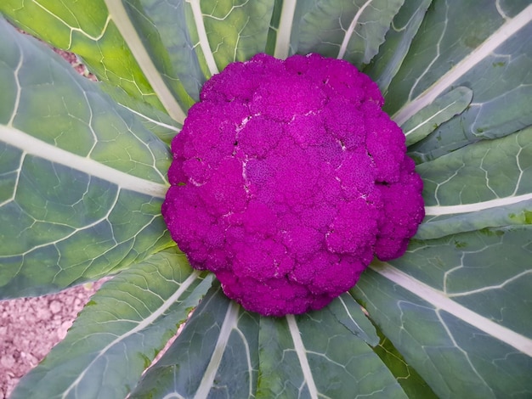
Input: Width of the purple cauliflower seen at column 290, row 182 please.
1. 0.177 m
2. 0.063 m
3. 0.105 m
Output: 1. 0.177 m
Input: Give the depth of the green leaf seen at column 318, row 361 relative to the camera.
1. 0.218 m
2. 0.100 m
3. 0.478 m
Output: 3. 0.478 m
